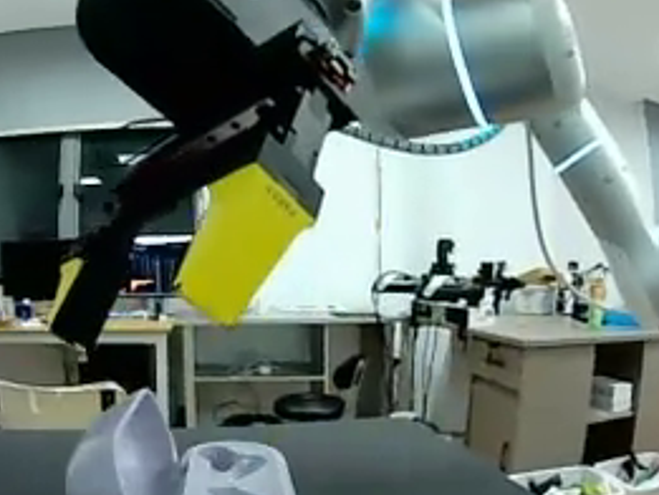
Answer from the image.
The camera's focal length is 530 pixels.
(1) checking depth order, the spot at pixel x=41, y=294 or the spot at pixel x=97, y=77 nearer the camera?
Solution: spot at pixel x=41, y=294
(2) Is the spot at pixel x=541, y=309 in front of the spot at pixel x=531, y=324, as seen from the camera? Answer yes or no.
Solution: no
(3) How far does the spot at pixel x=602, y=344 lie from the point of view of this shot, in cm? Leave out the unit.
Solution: 214
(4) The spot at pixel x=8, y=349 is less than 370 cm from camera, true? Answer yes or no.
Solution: yes
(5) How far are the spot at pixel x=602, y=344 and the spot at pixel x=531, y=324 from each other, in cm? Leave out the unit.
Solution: 39
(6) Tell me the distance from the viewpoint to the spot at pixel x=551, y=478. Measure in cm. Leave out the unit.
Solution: 155
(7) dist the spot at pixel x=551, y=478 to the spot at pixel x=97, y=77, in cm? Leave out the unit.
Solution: 296
